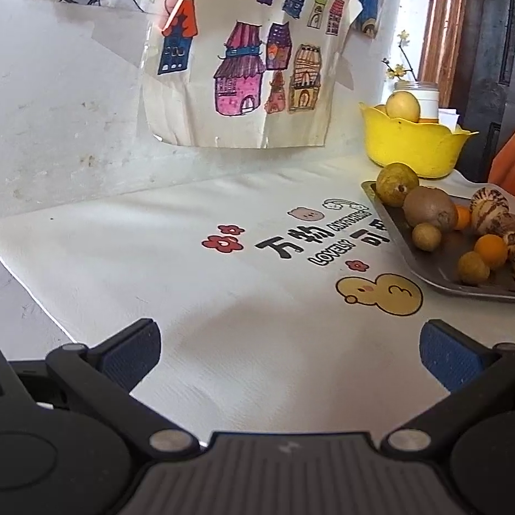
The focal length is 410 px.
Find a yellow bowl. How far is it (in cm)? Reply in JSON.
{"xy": [428, 146], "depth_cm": 62.1}
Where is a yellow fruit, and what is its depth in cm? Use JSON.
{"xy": [403, 105], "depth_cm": 59.8}
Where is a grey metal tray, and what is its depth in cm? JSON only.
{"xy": [458, 243], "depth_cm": 40.8}
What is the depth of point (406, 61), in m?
0.720
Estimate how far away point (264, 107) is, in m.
0.497
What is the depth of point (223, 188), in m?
0.441
